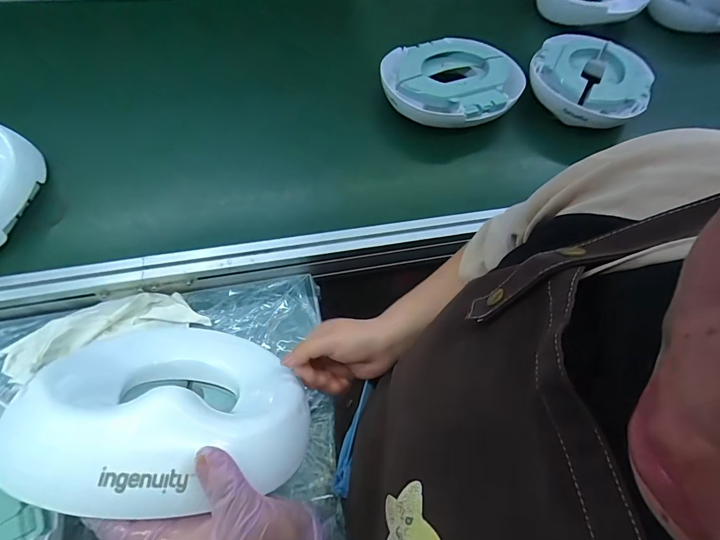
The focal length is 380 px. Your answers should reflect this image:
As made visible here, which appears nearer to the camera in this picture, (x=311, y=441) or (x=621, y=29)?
(x=311, y=441)

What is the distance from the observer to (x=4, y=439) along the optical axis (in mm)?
259

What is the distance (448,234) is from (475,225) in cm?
5.1

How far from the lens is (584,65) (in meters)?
0.799

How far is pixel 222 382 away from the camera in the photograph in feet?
1.432

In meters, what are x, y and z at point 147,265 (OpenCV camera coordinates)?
(-0.305, -0.007, 0.550)

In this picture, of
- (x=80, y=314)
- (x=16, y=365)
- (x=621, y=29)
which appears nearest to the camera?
(x=16, y=365)

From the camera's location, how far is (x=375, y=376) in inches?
17.11

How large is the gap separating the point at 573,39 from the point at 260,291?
2.711 feet

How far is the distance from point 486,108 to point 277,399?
2.084ft

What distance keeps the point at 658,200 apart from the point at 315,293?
46.2 cm

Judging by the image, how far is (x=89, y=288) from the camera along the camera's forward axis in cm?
54.1

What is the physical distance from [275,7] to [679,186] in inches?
42.42

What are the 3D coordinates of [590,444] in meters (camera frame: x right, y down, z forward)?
(0.120, 0.091, 0.200)

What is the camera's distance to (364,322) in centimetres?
42.6

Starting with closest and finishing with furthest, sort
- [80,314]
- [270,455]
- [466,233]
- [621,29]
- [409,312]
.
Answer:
[270,455], [409,312], [80,314], [466,233], [621,29]

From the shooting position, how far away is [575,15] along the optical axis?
0.916 meters

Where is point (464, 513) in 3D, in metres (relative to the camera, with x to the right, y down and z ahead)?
(0.065, 0.151, 0.237)

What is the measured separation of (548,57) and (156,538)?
974 millimetres

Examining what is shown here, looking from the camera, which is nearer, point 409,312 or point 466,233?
point 409,312

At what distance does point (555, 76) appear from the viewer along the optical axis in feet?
2.549

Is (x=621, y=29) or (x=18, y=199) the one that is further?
(x=621, y=29)

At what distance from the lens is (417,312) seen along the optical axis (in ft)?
1.345
